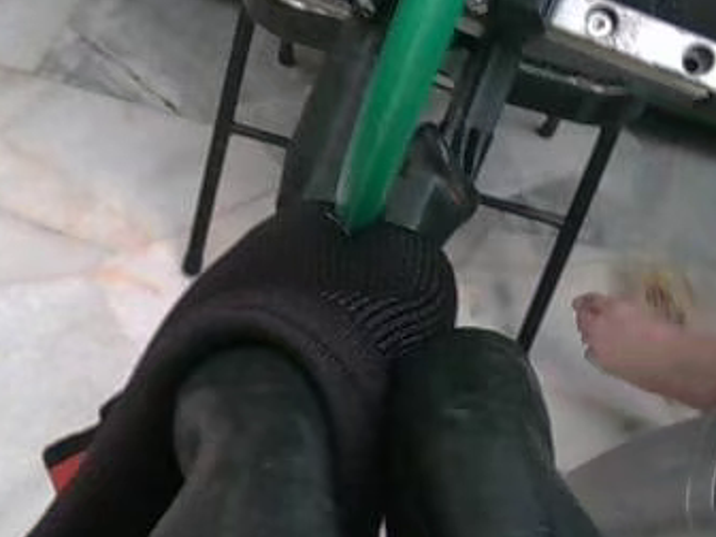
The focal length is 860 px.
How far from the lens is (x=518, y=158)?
122.1 cm

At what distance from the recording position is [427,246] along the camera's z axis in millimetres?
109

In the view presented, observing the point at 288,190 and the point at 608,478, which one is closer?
the point at 288,190

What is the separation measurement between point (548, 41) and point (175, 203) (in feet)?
3.083

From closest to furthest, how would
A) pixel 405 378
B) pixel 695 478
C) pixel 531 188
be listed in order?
pixel 405 378
pixel 695 478
pixel 531 188

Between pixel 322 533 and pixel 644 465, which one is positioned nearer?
pixel 322 533

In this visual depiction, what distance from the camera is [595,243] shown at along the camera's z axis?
1170 mm

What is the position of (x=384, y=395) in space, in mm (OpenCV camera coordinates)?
(3, 13, 87)

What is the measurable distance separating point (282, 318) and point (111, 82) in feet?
3.831

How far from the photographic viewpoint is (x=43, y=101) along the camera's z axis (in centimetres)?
112.8

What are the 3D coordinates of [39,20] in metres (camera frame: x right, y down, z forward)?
(-0.453, -0.353, 1.215)

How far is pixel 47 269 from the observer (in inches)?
38.52

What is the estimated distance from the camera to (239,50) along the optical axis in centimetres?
90.4

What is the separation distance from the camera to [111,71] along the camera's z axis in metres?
1.184

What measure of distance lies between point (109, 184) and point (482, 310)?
491 millimetres

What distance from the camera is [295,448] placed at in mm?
73

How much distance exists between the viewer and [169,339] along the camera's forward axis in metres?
0.094

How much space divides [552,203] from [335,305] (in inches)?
44.71

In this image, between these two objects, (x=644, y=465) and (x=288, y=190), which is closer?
(x=288, y=190)

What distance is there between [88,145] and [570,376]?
669 millimetres

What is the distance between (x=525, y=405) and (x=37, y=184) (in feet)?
3.459

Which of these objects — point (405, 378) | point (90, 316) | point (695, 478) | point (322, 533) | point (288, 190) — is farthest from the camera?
point (90, 316)

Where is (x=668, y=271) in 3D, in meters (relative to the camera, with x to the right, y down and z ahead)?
(0.408, 0.007, 1.166)
